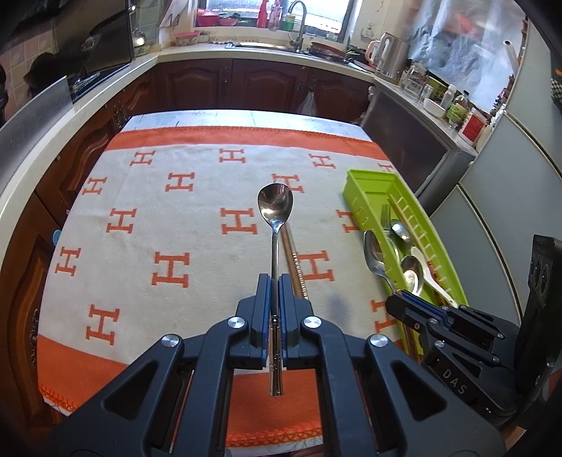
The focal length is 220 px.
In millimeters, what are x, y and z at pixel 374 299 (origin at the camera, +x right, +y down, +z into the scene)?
(129, 101, 246)

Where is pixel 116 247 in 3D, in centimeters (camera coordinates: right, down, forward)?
(-21.0, 3.5, 22.7)

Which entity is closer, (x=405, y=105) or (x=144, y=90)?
(x=144, y=90)

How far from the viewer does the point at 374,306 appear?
239 mm

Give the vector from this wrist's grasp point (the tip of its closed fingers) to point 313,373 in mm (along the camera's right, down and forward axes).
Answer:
(39, 123, 51)

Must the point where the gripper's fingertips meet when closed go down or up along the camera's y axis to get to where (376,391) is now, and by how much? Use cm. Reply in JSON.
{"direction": "down", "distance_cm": 1.9}

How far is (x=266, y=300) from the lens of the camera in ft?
0.32

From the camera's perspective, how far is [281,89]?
90.7 cm

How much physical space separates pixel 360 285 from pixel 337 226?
95 millimetres

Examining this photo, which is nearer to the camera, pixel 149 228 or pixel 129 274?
pixel 129 274

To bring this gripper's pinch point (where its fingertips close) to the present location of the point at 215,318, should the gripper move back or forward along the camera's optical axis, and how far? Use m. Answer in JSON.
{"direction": "forward", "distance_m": 0.074}

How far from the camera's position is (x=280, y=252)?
26.9 centimetres

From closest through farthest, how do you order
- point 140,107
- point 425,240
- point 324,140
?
point 425,240
point 324,140
point 140,107

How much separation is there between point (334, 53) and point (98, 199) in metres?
1.28

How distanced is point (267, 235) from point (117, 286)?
0.20m

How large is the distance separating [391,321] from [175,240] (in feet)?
0.97

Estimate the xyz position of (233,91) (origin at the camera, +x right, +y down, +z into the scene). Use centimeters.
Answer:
(-19.8, -60.7, 87.2)

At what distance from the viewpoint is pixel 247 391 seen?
16.2 centimetres

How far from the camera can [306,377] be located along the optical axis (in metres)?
0.18

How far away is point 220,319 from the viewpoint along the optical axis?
0.20 meters

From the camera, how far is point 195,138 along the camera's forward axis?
394 mm

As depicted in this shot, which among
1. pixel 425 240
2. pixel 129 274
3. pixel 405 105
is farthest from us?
pixel 405 105

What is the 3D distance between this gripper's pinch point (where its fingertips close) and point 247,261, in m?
0.13

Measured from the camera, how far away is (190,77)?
76.9 cm

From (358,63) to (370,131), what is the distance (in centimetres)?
54.2

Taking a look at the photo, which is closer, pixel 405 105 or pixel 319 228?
pixel 319 228

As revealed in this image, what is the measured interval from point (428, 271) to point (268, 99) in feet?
3.24
